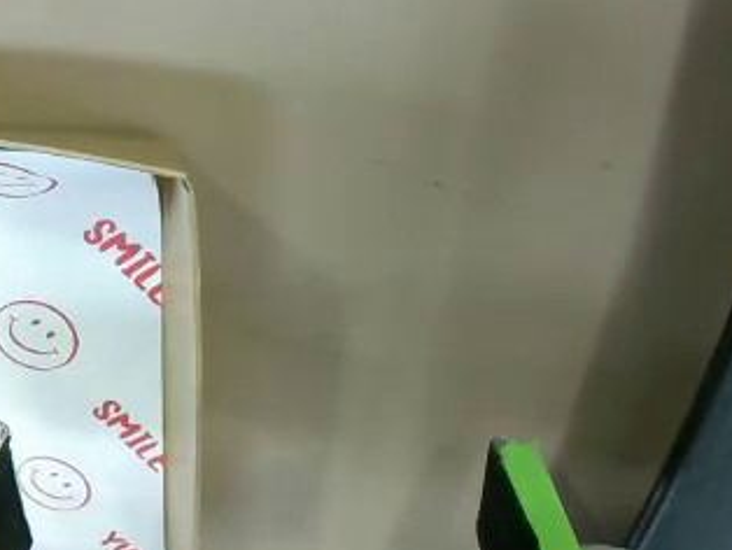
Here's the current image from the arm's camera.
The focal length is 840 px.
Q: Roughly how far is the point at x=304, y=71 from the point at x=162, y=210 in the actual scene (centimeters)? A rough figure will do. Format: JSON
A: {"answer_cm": 4}
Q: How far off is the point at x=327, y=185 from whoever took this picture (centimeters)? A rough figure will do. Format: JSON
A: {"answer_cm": 14}
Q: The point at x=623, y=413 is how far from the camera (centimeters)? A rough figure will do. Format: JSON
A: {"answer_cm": 17}
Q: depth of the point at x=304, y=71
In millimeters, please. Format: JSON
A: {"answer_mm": 132}
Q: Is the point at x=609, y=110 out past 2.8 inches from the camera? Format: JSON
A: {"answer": true}
